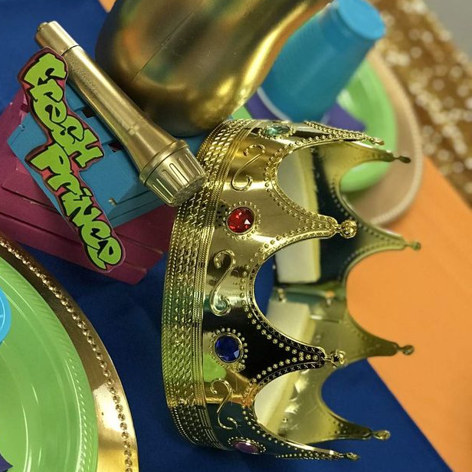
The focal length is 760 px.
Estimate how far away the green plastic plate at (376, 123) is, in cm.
82.8
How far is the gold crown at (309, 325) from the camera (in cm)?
46.0
